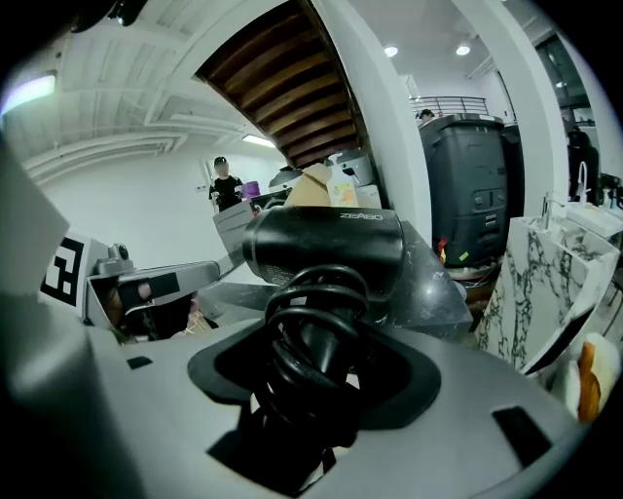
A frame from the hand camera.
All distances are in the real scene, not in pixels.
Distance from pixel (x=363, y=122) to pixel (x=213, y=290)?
277.7 centimeters
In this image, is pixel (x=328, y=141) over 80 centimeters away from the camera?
yes
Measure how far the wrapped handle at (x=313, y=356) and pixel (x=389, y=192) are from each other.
175.3 centimeters
